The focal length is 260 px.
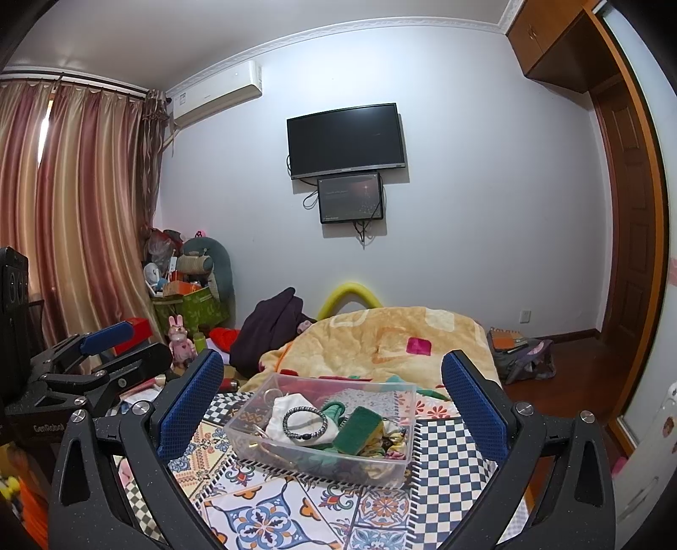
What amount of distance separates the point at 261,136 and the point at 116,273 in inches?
57.21

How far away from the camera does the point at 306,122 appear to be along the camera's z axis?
4.865ft

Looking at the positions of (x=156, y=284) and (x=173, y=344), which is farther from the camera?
(x=156, y=284)

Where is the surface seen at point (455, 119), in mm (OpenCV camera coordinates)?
(812, -1050, 1318)

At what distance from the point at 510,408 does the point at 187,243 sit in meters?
2.218

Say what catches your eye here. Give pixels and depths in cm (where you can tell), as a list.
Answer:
- tile-patterned cloth [271,516]
- green sponge block [358,429]: 28.0 cm
- rumpled yellow blanket [393,338]: 87.1 cm

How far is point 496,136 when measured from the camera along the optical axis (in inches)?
50.07

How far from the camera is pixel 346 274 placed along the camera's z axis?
5.715ft

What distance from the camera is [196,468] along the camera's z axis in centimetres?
29.9

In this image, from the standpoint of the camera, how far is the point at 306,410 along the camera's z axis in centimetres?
33.3

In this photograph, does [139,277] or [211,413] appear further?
[139,277]

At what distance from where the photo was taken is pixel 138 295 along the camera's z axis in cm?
152.7

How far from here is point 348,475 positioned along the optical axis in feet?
0.887

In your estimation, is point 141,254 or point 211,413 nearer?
point 211,413

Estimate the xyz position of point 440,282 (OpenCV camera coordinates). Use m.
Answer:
(0.714, 0.009, 1.605)

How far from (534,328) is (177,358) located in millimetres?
2314

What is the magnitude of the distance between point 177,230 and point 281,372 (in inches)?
71.49

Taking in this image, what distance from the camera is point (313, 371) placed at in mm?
808
